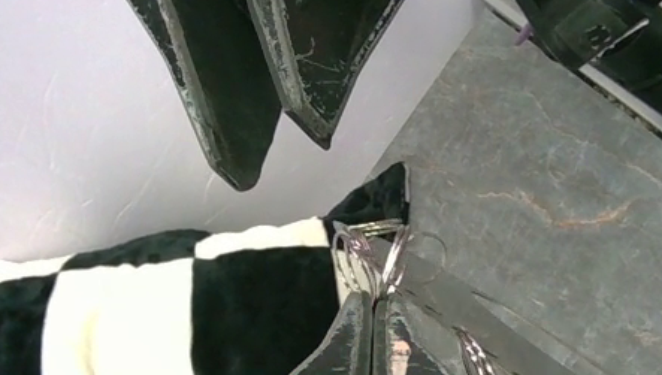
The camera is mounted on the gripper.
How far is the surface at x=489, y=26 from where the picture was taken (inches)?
From the viewpoint of this photo, the surface at x=489, y=26 is 29.8in away.
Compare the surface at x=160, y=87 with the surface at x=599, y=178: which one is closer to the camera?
When the surface at x=160, y=87 and the surface at x=599, y=178 are compared by distance to the camera, the closer is the surface at x=599, y=178.
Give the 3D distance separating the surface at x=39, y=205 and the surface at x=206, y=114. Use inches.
Straight-line distance, the surface at x=39, y=205 to the surface at x=206, y=114: 27.7in.
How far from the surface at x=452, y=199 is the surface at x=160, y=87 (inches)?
The estimated distance from the surface at x=452, y=199 to the surface at x=160, y=87 is 14.0in.
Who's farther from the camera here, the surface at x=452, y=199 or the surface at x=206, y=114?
Between the surface at x=206, y=114 and the surface at x=452, y=199, the one that lies farther from the camera is the surface at x=452, y=199.
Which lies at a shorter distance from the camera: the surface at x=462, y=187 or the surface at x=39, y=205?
Looking at the surface at x=462, y=187 and the surface at x=39, y=205, what sits nearer the lens is the surface at x=462, y=187.
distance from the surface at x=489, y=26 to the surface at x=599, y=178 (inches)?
The vector from the surface at x=489, y=26 to the surface at x=599, y=178 has a length of 10.9in.
